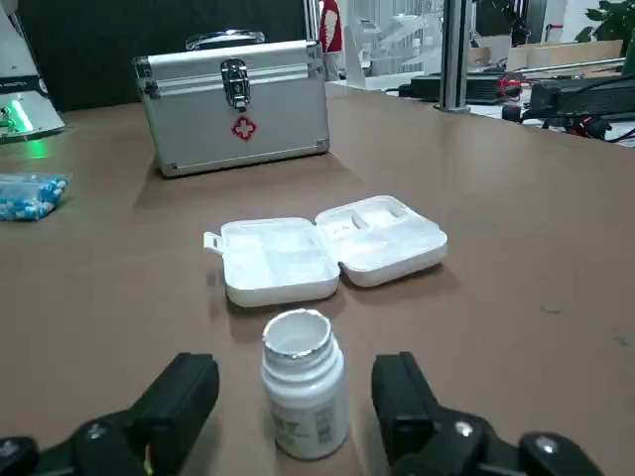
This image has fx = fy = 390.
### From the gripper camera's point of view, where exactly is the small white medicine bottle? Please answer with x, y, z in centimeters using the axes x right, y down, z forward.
(-0.6, 5.6, 13.8)

